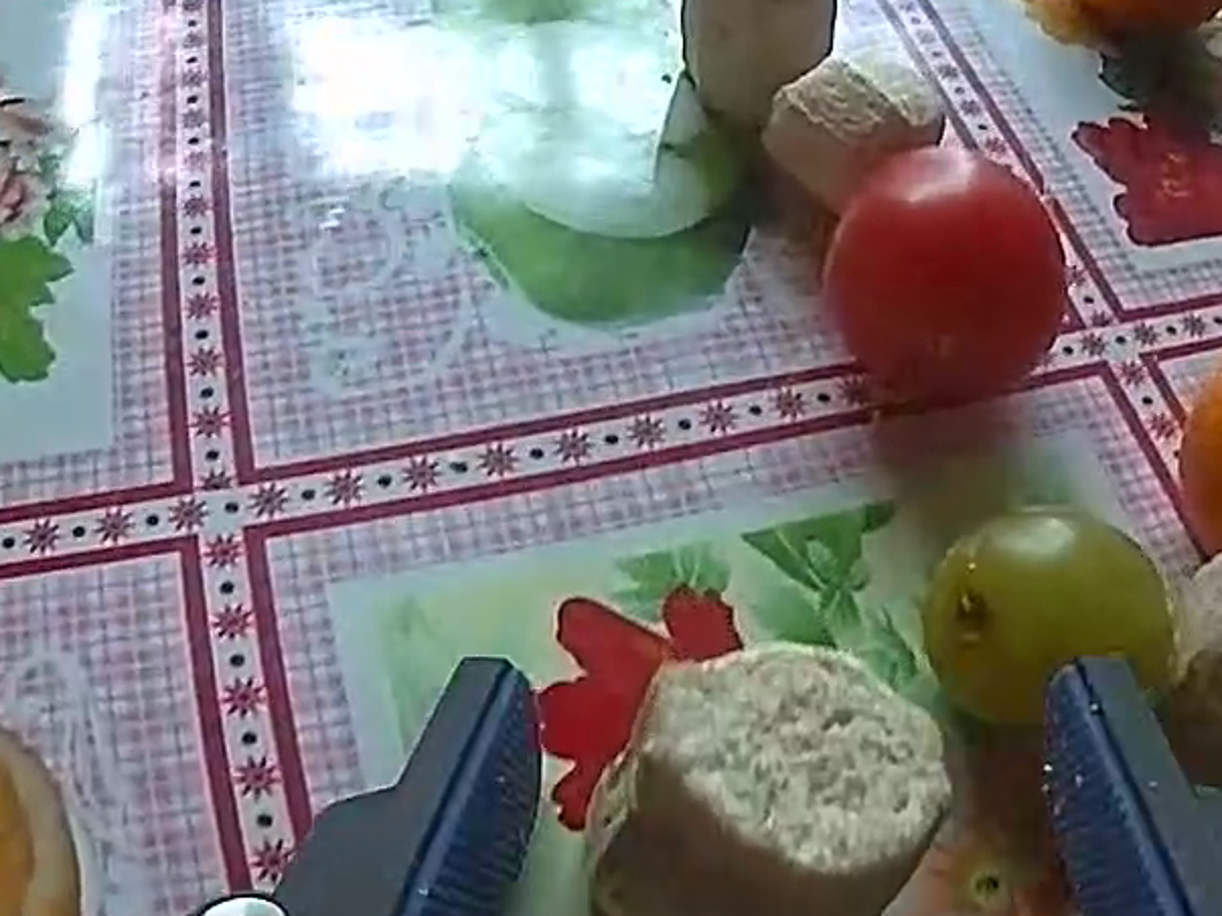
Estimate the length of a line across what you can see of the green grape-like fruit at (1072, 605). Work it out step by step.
Real size ~ 2.8 cm
Endpoints: (924, 655), (1162, 576)
Apparent size = sqrt((1162 - 924)**2 + (655 - 576)**2) = 251 px
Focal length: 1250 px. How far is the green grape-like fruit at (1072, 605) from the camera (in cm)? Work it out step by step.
Depth = focal length * real size / apparent size = 1250 * 2.8 / 251 = 13.9 cm
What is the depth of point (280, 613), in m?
0.132
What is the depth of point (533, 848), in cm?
12.2
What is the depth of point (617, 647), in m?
0.138
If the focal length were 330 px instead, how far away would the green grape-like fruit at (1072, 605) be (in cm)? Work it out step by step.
Depth = focal length * real size / apparent size = 330 * 2.8 / 251 = 3.7 cm
